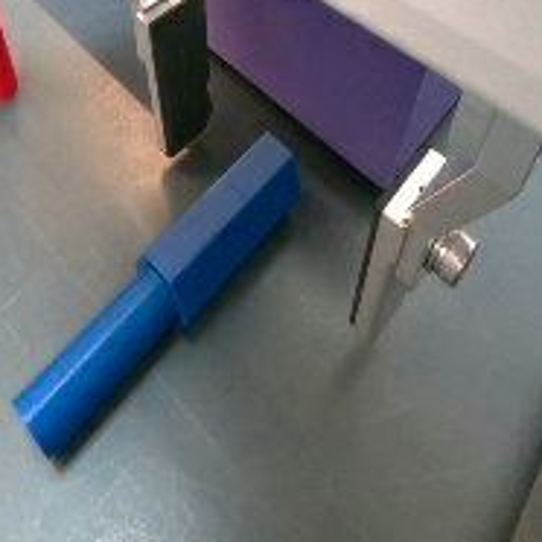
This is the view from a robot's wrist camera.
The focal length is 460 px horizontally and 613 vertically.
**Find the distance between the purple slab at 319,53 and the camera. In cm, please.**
16.1 centimetres

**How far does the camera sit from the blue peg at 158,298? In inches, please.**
5.0 inches

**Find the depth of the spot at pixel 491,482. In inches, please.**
5.2 inches

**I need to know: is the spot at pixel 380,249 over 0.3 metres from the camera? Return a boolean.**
false

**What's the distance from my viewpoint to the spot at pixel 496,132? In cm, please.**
9.0 centimetres

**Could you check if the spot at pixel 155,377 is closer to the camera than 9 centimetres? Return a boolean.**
false

